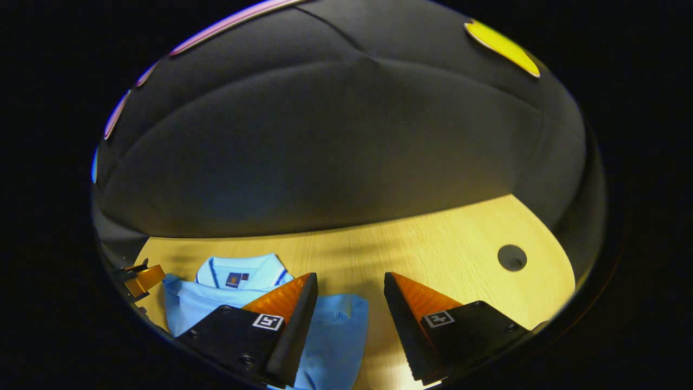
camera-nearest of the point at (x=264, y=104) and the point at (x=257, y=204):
The point at (x=264, y=104).
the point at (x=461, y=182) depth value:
8 in.
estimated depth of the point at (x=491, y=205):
9 in.
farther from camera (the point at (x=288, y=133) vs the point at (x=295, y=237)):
The point at (x=295, y=237).
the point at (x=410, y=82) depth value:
4 in.
